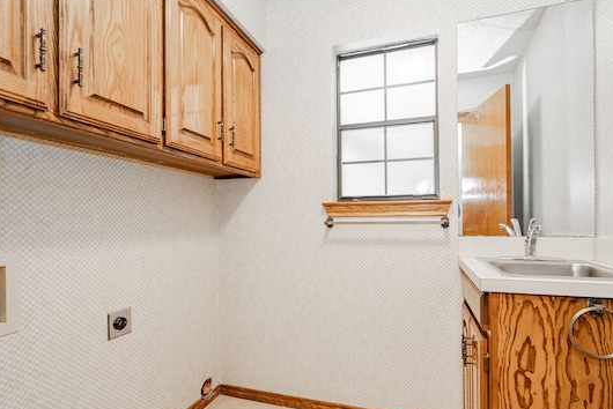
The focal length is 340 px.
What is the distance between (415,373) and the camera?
1.87 metres

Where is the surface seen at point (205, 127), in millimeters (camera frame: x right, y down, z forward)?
(-489, -370, 1686)

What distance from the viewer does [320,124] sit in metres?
2.11

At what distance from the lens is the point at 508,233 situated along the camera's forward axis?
1775mm

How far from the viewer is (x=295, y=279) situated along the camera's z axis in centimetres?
214

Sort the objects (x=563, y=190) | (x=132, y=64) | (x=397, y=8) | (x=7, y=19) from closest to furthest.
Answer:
1. (x=7, y=19)
2. (x=132, y=64)
3. (x=563, y=190)
4. (x=397, y=8)

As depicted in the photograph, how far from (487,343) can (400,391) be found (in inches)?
37.6

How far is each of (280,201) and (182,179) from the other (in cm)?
60

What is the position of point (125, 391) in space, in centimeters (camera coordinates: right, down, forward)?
(-84, 87, 156)

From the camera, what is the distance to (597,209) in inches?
64.3

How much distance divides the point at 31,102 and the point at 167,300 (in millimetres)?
1204

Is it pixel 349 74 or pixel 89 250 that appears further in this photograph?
pixel 349 74

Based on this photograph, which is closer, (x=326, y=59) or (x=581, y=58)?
(x=581, y=58)

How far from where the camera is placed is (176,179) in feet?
6.44

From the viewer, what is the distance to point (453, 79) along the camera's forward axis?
6.20 feet

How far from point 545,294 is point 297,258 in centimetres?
135

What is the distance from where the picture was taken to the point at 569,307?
105 centimetres

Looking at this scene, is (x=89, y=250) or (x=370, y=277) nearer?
(x=89, y=250)

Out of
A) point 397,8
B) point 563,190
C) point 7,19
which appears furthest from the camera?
point 397,8

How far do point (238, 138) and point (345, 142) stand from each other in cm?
67

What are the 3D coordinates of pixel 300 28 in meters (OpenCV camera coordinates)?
(-0.04, -1.09, 2.19)

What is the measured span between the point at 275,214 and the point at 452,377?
4.52ft

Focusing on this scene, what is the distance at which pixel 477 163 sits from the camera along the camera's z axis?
1844 mm
